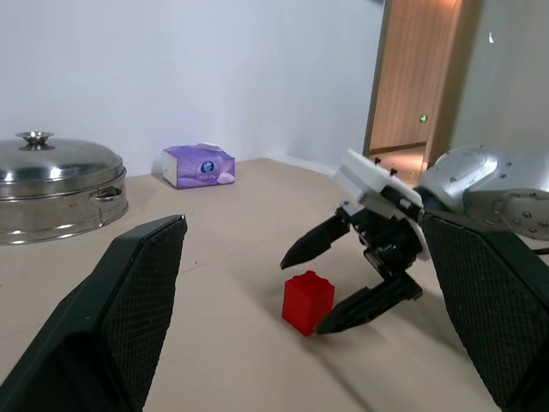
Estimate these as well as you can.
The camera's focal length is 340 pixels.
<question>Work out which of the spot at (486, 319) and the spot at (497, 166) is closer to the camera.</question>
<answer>the spot at (486, 319)</answer>
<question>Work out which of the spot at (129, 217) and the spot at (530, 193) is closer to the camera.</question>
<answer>the spot at (530, 193)</answer>
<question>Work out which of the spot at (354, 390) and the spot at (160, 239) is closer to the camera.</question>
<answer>the spot at (160, 239)</answer>
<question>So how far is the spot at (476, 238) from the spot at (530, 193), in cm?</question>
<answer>21.1 centimeters</answer>
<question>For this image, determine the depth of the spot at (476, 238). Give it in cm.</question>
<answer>7.5 centimeters</answer>
